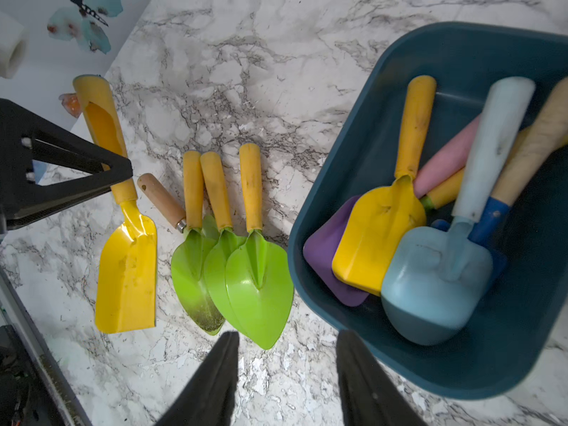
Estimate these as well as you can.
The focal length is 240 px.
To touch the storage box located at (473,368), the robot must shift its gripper 125 millimetres to the right, 68 millimetres down and 36 millimetres forward.
